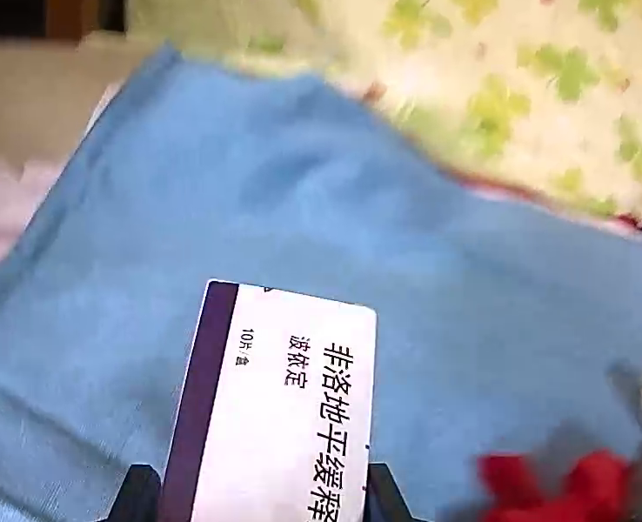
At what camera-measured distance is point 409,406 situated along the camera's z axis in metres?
0.28

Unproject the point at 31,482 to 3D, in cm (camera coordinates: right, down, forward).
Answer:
(-12.4, 9.3, 19.2)

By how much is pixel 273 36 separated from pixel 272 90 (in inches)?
14.15

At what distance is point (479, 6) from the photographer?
72.4 cm

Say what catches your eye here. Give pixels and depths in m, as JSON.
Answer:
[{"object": "red bag", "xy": [551, 519], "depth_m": 0.198}, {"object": "blue blanket", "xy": [255, 232], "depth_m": 0.401}]

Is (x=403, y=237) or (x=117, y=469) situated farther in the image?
(x=403, y=237)

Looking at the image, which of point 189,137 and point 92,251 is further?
point 189,137

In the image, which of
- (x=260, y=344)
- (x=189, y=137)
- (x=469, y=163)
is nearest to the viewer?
(x=260, y=344)

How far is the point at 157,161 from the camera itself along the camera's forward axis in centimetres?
42.1

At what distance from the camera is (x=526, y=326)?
370 millimetres

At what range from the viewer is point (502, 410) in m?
0.29

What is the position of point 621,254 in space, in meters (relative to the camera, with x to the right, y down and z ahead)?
(0.344, -0.019, 0.542)

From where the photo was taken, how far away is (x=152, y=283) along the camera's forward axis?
1.075ft

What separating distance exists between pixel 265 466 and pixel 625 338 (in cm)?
38.4

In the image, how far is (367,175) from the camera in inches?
18.68

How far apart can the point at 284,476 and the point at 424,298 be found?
0.28 meters

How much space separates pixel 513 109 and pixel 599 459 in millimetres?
581

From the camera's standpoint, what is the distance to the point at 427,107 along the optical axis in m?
0.67
